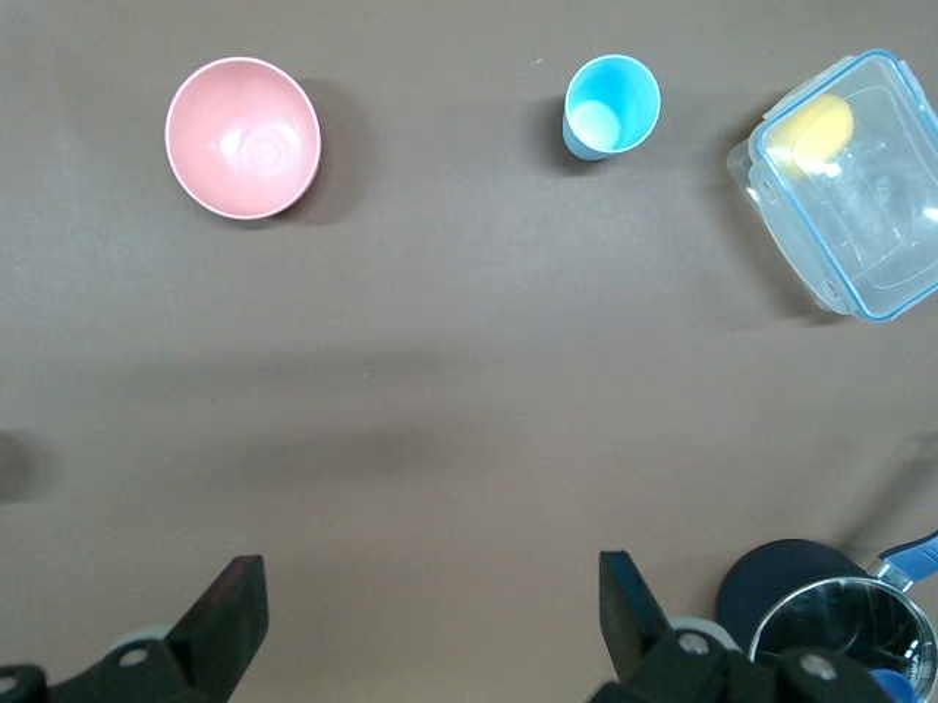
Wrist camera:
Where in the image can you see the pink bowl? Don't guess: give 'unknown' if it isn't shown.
<242, 139>

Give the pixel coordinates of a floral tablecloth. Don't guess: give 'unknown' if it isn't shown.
unknown

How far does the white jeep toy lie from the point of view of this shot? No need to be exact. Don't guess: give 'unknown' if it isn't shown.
unknown

